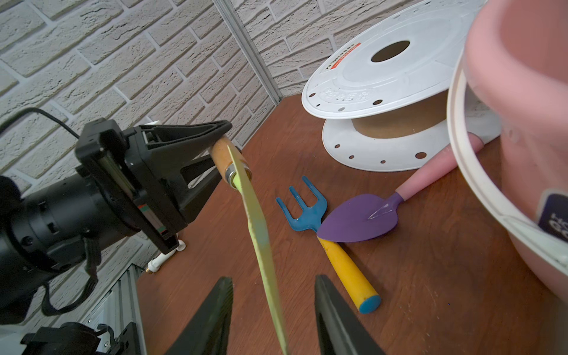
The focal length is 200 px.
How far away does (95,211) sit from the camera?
15.9cm

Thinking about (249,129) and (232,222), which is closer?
(232,222)

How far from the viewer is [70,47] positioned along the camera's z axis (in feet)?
1.498

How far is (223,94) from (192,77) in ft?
0.354

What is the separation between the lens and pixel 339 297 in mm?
77

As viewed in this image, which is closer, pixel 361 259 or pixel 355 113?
pixel 361 259

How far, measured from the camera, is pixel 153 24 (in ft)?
1.813

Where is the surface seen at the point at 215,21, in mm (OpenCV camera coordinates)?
(-192, -471, 659)

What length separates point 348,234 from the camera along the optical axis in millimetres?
251

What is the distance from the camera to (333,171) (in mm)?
354

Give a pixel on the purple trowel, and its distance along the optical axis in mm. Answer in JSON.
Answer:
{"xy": [357, 219], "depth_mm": 262}

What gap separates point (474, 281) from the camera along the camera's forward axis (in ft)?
0.576

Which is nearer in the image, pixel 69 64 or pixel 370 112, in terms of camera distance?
pixel 370 112

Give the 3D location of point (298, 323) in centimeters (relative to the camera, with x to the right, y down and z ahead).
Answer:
(2.9, 16.2, 23.1)

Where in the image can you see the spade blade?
(258, 227)

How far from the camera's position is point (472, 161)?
4.90 inches

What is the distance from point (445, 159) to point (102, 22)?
0.748 m

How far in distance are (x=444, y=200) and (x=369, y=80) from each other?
0.179m

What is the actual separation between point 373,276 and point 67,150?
0.667 metres
